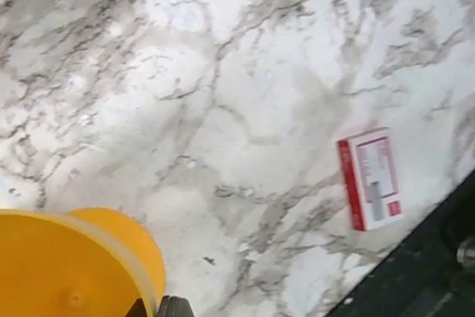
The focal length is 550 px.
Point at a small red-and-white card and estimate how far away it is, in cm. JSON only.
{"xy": [366, 155], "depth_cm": 38.7}
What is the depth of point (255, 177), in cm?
37.6
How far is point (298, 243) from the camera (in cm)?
39.2
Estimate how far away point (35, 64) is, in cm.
32.1
